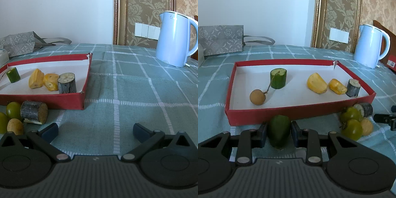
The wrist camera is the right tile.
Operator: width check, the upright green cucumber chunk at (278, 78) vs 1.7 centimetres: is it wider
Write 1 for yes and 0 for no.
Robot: 1
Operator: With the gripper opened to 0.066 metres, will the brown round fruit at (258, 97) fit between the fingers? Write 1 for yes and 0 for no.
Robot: 1
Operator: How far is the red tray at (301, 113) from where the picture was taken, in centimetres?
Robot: ~18.5 centimetres
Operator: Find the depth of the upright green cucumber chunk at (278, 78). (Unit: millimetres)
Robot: ~241 millimetres
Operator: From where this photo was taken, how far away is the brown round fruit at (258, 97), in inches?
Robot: ~8.0 inches
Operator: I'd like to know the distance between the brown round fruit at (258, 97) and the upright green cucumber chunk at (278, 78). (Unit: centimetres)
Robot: ~6.3 centimetres
